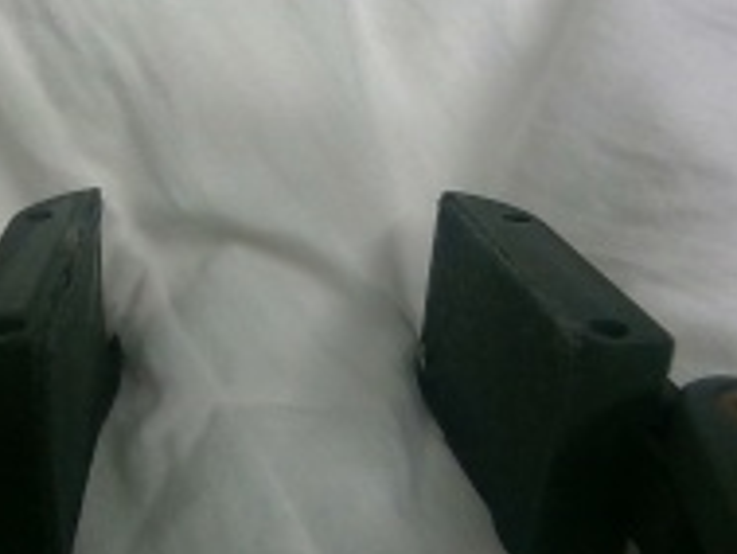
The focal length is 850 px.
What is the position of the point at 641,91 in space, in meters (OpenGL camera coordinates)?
(0.039, 0.028, -0.134)

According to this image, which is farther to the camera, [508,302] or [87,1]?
[87,1]

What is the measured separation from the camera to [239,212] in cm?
11.1

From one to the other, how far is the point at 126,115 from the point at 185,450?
5.1 cm

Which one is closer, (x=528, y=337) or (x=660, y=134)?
(x=528, y=337)

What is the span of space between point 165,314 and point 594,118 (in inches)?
2.78

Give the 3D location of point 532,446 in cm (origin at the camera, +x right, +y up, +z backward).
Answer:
(1.4, -1.5, -8.3)

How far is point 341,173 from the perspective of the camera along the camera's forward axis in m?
0.117

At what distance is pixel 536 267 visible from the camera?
0.088m

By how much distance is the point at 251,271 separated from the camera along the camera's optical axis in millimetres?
107

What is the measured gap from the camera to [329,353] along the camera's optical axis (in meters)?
0.102

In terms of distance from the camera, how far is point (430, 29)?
0.138 metres

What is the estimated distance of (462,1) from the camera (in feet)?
0.471

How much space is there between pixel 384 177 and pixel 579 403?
49 mm

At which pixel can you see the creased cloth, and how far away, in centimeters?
(341, 5), 13.6 centimeters

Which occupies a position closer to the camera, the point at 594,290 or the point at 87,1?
the point at 594,290

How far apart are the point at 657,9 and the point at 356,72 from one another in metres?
0.053

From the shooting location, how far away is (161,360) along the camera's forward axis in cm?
9.7
